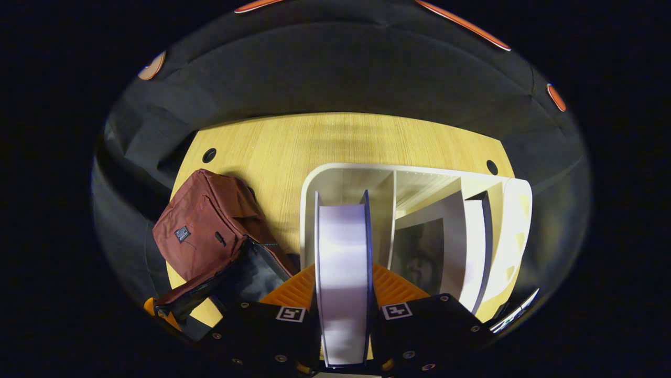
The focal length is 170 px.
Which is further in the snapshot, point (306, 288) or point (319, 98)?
point (319, 98)

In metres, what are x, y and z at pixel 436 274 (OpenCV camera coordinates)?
(0.081, 0.075, 0.105)

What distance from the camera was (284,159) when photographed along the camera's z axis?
0.356m

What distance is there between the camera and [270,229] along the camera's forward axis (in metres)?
0.310

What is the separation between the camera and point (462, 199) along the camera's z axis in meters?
0.091

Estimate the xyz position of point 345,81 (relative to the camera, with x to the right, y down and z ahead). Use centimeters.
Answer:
(1.6, -22.9, 24.0)

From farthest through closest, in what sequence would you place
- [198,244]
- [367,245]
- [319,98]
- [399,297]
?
[319,98], [198,244], [367,245], [399,297]

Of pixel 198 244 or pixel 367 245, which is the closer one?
pixel 367 245

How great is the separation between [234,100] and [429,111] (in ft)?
1.494

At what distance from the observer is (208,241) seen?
0.217 m

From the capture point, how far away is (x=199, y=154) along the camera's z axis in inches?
14.85

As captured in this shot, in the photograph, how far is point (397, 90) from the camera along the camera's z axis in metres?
0.253

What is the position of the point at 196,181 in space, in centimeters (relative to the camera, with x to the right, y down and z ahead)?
(-25.3, -2.4, 22.5)

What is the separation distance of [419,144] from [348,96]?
209 mm

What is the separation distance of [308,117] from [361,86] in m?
0.182

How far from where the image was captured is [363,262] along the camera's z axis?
0.103 meters

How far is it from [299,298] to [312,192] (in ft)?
0.337

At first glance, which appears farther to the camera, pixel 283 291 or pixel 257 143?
pixel 257 143

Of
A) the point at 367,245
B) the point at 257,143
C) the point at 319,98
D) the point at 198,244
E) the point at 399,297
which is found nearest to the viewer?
the point at 399,297

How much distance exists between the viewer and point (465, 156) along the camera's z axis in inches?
13.74

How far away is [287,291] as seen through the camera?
0.092 meters

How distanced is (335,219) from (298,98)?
330 millimetres

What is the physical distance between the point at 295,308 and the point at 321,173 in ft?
0.399
